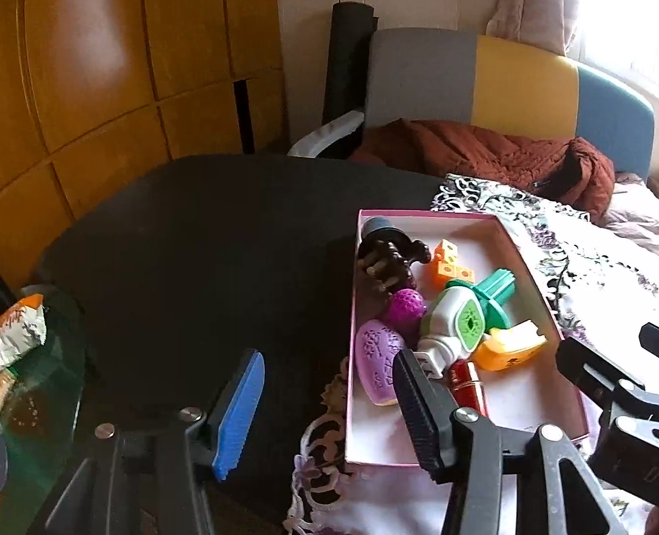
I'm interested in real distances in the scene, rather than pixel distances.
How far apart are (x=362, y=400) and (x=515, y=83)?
1050 millimetres

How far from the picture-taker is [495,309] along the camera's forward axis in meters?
0.23

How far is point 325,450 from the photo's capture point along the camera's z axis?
189mm

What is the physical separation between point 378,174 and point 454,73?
638mm

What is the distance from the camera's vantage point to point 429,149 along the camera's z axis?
2.377 ft

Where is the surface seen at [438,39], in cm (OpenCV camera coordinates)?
(37.5, -78.7, 77.9)

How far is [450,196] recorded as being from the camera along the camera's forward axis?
1.507 ft

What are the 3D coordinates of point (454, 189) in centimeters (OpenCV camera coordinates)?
(21.2, -13.2, 47.2)

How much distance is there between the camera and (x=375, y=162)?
2.679 feet

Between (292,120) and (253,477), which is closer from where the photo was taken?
(253,477)

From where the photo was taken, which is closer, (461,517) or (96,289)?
(461,517)

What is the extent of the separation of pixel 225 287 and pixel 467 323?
0.25 metres

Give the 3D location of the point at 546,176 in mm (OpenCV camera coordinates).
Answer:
(550, -233, 602)

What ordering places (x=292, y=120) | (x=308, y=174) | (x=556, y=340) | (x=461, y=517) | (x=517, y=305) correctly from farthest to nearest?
1. (x=292, y=120)
2. (x=308, y=174)
3. (x=517, y=305)
4. (x=556, y=340)
5. (x=461, y=517)

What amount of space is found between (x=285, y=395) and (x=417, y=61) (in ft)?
3.53

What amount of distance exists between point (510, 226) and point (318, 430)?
387 millimetres

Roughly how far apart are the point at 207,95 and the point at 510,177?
1.00m

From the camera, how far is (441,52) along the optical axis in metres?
0.79

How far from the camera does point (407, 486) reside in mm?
163

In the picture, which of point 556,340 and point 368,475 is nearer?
point 368,475

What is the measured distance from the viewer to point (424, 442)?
7.2 centimetres

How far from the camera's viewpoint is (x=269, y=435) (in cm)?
20.1

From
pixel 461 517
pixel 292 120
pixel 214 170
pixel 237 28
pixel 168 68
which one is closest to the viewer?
pixel 461 517
